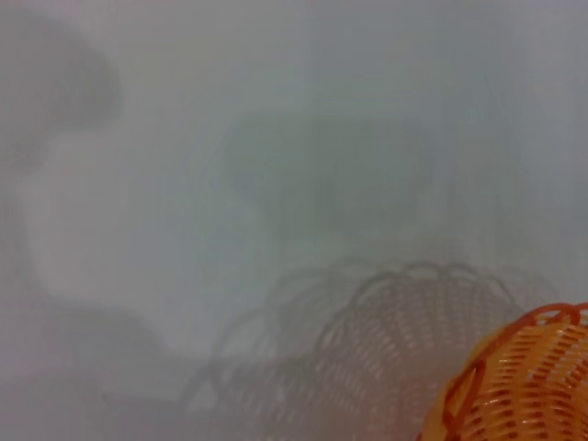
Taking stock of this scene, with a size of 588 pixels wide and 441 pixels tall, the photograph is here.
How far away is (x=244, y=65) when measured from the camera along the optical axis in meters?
0.19

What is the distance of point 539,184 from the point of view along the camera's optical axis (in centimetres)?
30.0

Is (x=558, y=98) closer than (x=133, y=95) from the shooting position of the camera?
No

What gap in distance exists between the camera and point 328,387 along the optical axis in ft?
0.66

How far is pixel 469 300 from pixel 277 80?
0.439ft

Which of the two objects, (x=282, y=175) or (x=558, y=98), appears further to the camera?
(x=558, y=98)

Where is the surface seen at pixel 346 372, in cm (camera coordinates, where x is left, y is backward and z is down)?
(-2.2, -20.8, 5.6)

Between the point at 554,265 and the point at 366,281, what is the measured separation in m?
0.14

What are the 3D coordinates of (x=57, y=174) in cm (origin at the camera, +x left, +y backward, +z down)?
(6.3, -15.4, -1.3)

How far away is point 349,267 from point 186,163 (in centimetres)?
7.5

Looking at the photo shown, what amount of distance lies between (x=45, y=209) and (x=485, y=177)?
7.89 inches

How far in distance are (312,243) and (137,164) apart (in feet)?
0.23

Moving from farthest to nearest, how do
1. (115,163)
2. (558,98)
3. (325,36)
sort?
(558,98) > (325,36) > (115,163)

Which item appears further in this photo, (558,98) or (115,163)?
(558,98)

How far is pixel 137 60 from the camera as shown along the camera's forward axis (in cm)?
16.8

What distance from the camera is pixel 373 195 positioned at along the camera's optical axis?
0.730 feet

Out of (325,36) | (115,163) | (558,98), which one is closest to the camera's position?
(115,163)

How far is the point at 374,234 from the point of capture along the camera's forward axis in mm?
221

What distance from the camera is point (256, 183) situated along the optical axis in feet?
0.62

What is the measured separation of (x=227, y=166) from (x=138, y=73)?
0.04m

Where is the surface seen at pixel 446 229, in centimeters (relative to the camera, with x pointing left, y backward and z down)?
(-7.1, -24.9, 0.3)

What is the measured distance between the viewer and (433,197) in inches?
9.65

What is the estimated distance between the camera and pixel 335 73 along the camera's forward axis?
0.22m
